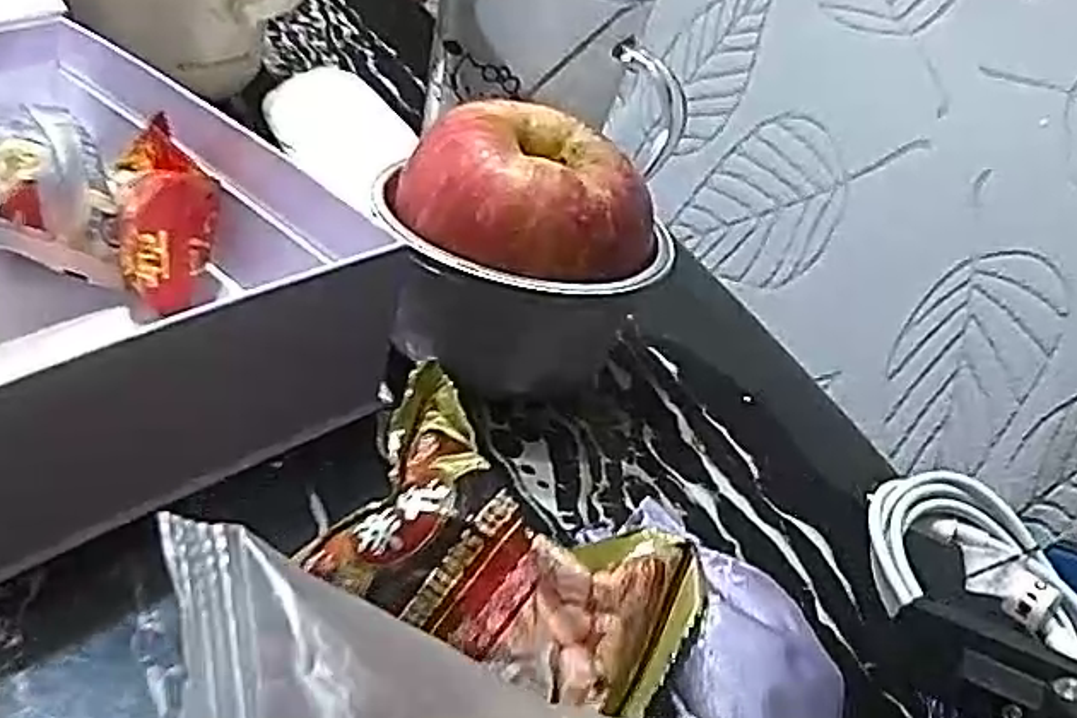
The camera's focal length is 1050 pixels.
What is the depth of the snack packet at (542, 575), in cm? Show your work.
Actual size ≈ 7.2 cm
Edges: (392, 481), (674, 658)
Apparent size = sqrt((674 - 392)^2 + (658 - 481)^2) = 333 px
Distance = focal length * actual size / apparent size = 1050 * 7.2 / 333 = 22.7 cm
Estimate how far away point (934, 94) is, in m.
0.477
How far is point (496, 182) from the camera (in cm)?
28.9
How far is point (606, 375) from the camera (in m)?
0.367
